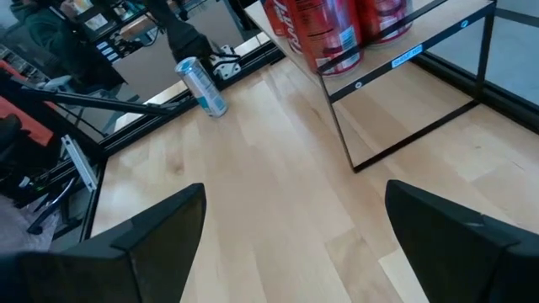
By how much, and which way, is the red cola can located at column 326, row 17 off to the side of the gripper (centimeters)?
4.4 centimeters right
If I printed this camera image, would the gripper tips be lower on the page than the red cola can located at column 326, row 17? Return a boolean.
true
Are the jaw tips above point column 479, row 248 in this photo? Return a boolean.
true
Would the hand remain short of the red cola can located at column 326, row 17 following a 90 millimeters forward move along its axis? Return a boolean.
true
